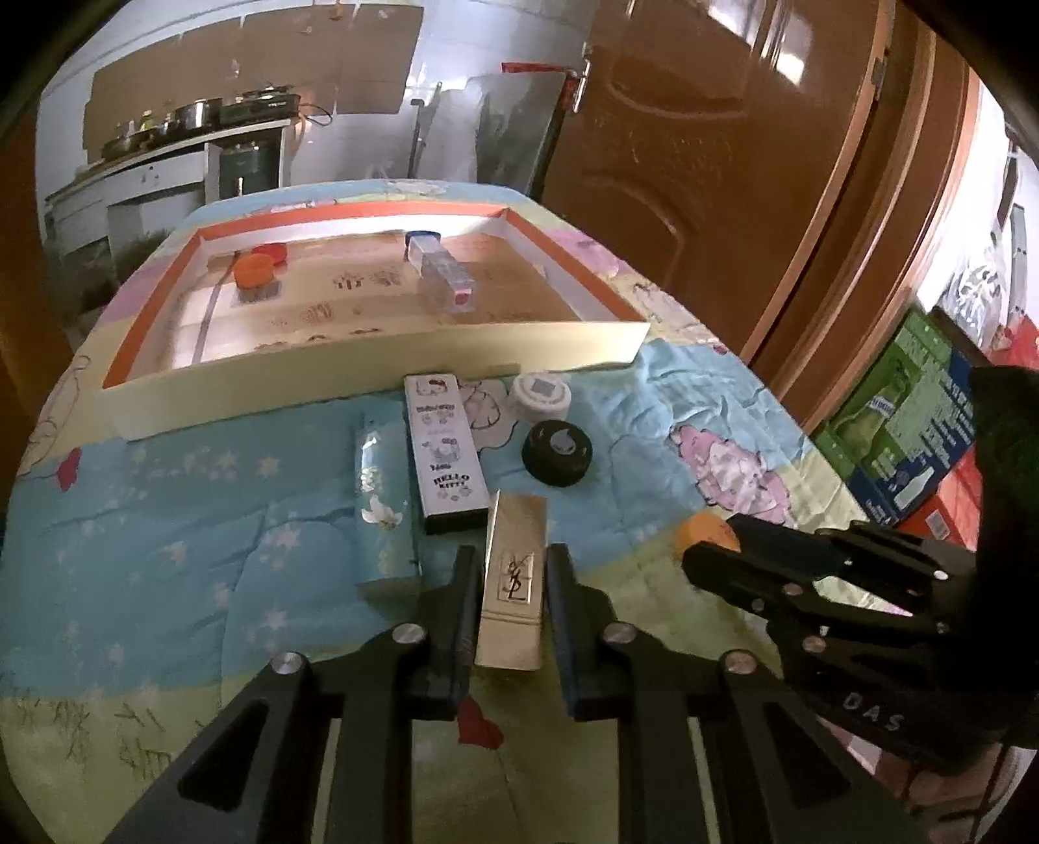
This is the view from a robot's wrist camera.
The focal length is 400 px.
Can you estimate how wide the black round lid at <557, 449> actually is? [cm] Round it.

roughly 3 centimeters

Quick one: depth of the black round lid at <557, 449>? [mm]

roughly 166 millimeters

